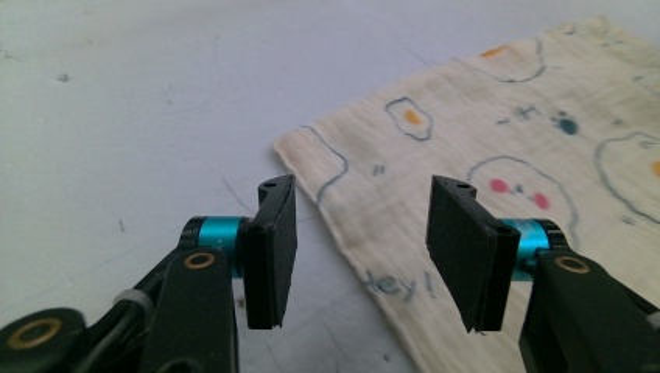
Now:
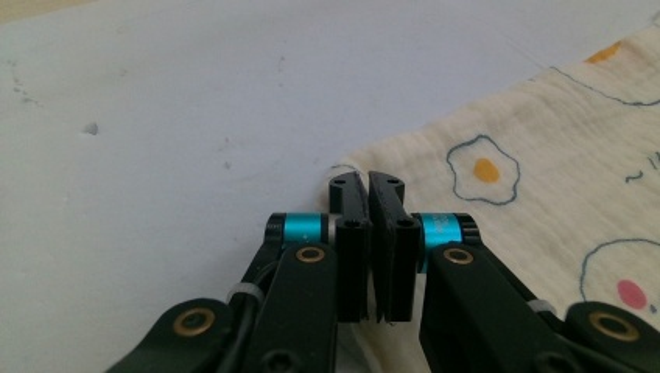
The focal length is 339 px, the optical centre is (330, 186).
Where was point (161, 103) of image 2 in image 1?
[120, 63]
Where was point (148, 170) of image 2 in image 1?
[109, 105]
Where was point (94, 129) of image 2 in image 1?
[64, 78]
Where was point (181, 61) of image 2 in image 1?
[137, 36]
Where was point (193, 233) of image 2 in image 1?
[142, 144]
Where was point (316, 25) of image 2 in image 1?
[247, 17]
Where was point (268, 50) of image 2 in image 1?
[207, 32]
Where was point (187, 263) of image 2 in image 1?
[136, 161]
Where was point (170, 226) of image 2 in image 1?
[124, 139]
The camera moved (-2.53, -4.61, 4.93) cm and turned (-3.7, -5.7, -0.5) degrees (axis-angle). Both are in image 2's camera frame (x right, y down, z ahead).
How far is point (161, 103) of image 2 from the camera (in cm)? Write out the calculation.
Match in image 1: (120, 63)
Lens distortion: small
With the camera's turn undone = (120, 63) rotated by (3.7, 5.7, 0.5) degrees = (161, 43)
Shift in y = 43 - 103 = -60 px
Pixels from centre = 43 - 186 = -143 px
Depth = (focal length * move down - pixels from centre * move ahead) / shift = (339 * (-4.61) - (-143) * 4.93) / (-60) = (-1562.79 - (-704.99)) / (-60) = -857.8 / (-60) = 14.3 cm
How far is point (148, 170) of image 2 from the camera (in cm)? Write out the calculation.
Match in image 1: (109, 105)
Lens distortion: small
With the camera's turn undone = (109, 105) rotated by (3.7, 5.7, 0.5) degrees = (152, 85)
Shift in y = 85 - 170 = -85 px
Pixels from centre = 85 - 186 = -101 px
Depth = (focal length * move down - pixels from centre * move ahead) / shift = (339 * (-4.61) - (-101) * 4.93) / (-85) = (-1562.79 - (-497.93)) / (-85) = -1064.86 / (-85) = 12.5 cm
